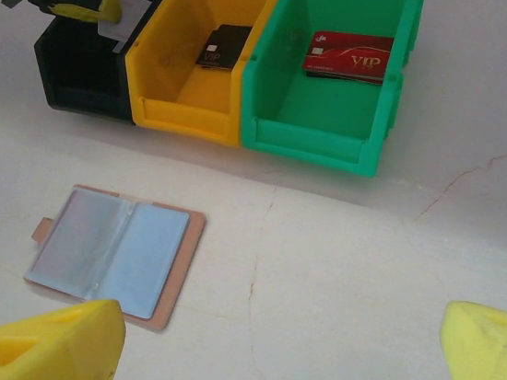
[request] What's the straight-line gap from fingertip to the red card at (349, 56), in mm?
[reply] approximately 323 millimeters
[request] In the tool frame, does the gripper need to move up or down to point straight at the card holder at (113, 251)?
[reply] down
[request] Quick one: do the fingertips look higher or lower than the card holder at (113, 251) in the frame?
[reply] lower
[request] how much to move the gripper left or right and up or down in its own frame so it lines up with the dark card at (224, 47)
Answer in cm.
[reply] left: 7 centimeters, up: 3 centimeters
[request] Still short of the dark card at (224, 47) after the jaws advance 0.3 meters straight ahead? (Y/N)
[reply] Y
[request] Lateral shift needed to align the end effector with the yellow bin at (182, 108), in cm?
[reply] left: 9 centimeters
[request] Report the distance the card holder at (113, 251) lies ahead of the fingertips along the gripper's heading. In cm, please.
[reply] approximately 20 centimeters
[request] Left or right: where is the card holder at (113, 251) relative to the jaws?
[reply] left
